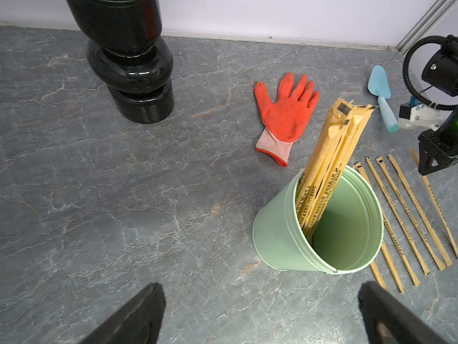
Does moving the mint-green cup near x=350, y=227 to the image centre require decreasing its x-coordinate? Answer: Yes
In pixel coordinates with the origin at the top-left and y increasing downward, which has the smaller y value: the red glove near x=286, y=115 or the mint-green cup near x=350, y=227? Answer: The red glove
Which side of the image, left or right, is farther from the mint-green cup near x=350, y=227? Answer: Left
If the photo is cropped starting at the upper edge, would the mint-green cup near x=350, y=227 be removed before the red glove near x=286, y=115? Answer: No
